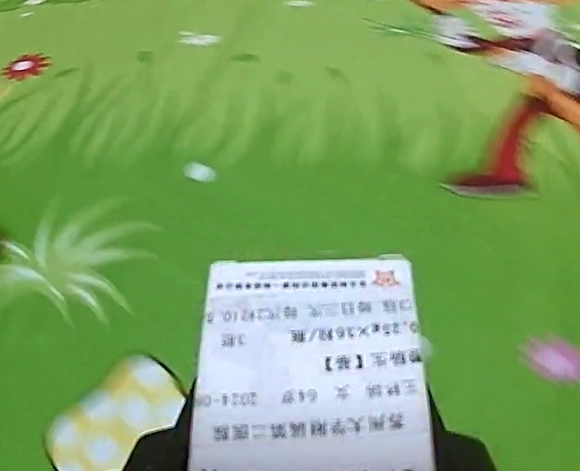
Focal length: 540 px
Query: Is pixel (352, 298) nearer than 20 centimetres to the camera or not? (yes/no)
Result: yes
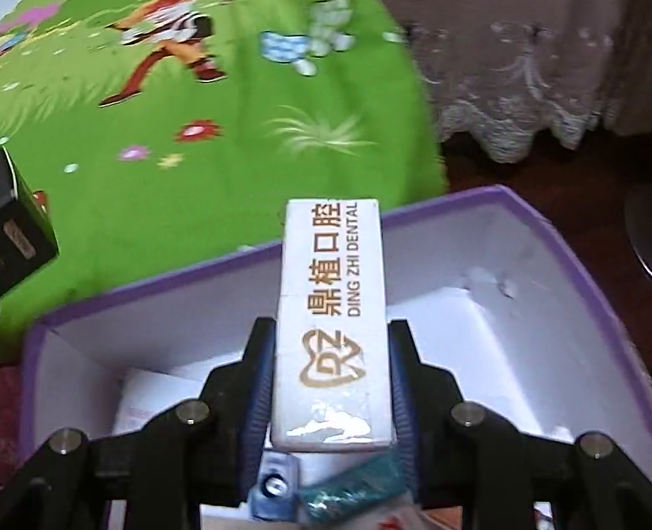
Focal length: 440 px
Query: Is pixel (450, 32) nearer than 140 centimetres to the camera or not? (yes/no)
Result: yes
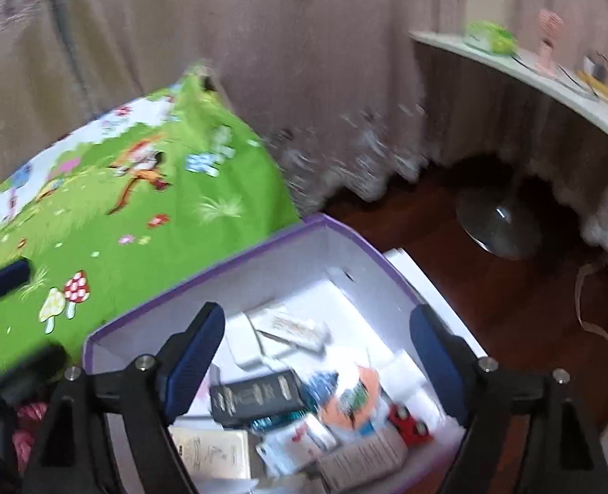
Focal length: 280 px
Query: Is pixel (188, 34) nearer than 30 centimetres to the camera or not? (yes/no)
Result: no
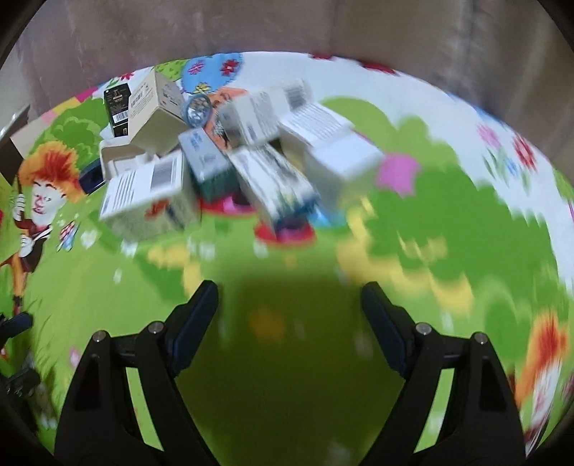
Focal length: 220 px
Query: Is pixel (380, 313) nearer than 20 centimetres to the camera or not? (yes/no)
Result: yes
